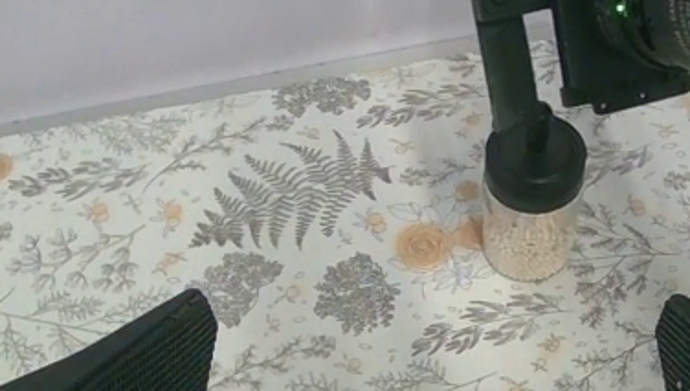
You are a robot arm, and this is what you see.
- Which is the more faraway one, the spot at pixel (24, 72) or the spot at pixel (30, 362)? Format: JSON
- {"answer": "spot at pixel (24, 72)"}
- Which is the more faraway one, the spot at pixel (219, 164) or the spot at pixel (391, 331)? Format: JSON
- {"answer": "spot at pixel (219, 164)"}
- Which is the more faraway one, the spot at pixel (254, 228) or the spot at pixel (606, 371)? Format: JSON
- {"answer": "spot at pixel (254, 228)"}
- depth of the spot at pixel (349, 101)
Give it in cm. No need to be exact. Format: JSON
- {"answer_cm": 66}
